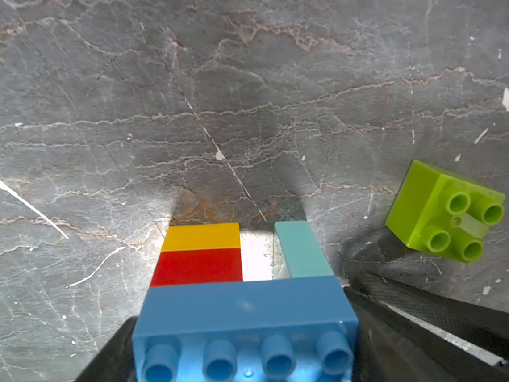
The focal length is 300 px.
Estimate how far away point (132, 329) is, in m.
0.084
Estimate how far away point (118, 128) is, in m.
0.116
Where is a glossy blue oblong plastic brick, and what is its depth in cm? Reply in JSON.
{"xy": [199, 319], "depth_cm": 8.1}
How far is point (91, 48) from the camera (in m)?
0.107
